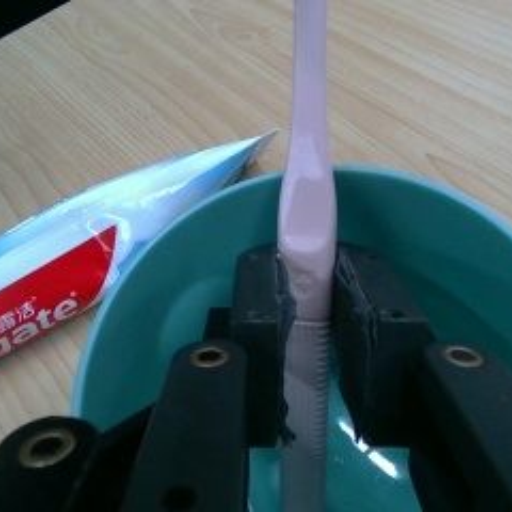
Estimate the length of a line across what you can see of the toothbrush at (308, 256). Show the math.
True size ≈ 1.1 cm
Endpoints: (280, 256), (333, 256)
Size in pixels = 333 − 280 = 53 px
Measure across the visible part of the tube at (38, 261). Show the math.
True size ≈ 4.4 cm
Endpoints: (17, 225), (71, 317)
Size in pixels = √((71 − 17)² + (317 − 225)²) = 107 px
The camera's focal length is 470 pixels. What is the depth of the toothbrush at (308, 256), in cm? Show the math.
Distance from the camera = focal length × true size / size in pixels = 470 × 1.1 / 53 = 9.8 cm
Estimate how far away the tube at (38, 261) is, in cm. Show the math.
Distance from the camera = focal length × true size / size in pixels = 470 × 4.4 / 107 = 19.3 cm
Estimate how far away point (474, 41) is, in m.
0.270
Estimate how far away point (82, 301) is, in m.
0.195
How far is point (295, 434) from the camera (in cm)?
9.8
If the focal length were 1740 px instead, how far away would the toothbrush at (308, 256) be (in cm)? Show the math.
Distance from the camera = focal length × true size / size in pixels = 1740 × 1.1 / 53 = 36.1 cm
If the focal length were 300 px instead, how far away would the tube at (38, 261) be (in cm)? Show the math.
Distance from the camera = focal length × true size / size in pixels = 300 × 4.4 / 107 = 12.3 cm
